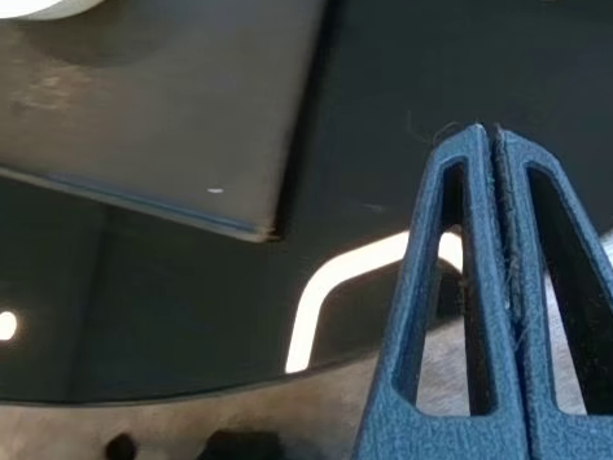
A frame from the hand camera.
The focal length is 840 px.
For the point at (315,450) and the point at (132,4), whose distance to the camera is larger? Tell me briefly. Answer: The point at (315,450) lies farther out.
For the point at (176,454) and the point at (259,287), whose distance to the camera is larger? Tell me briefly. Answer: The point at (176,454) lies farther out.
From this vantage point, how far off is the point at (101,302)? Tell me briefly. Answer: The depth is 43.9 centimeters.
